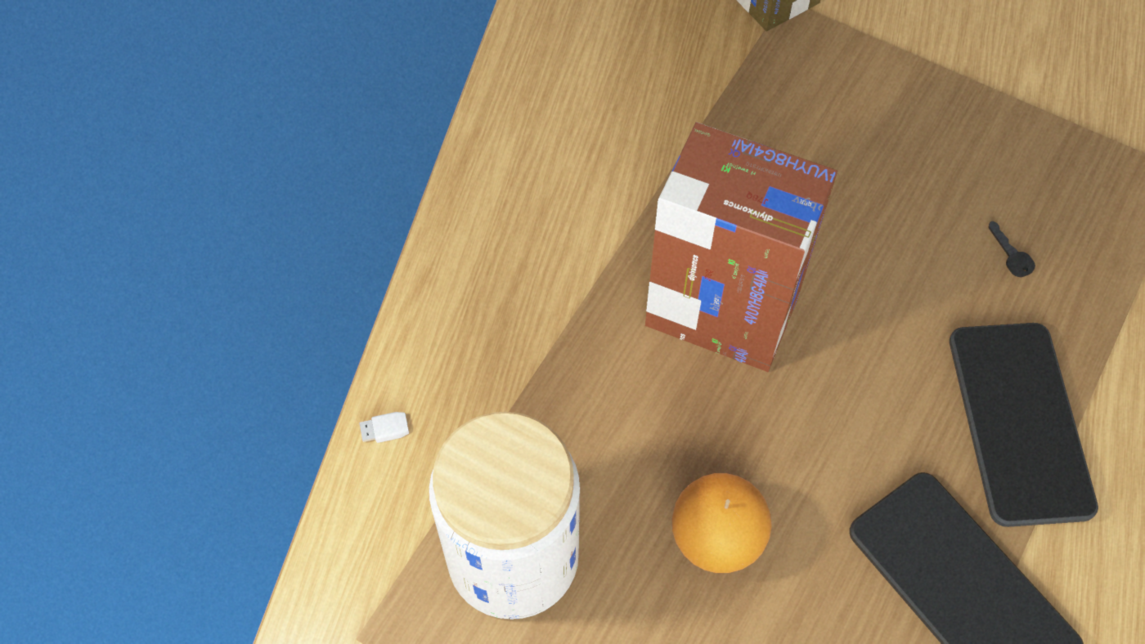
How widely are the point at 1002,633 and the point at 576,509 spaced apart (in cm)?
29.9

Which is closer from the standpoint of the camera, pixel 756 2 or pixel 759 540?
pixel 759 540

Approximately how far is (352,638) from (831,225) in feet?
1.518

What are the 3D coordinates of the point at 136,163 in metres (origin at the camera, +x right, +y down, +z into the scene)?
(-0.651, -0.238, 1.935)

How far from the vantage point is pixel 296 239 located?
6.141ft

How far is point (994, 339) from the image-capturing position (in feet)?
3.044

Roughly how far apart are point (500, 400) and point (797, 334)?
0.221m

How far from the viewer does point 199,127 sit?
1.967 metres

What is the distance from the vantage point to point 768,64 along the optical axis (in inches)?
41.64

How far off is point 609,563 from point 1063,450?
32.2cm

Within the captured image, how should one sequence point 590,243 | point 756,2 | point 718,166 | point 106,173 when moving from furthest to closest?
point 106,173 → point 756,2 → point 590,243 → point 718,166

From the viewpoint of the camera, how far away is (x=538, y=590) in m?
0.793

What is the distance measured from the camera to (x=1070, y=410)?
0.902 meters

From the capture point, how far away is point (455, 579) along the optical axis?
811mm

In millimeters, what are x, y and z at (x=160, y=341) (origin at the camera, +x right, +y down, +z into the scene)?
(-570, 27, 1792)

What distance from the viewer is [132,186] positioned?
1915 mm

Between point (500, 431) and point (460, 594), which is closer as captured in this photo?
point (500, 431)
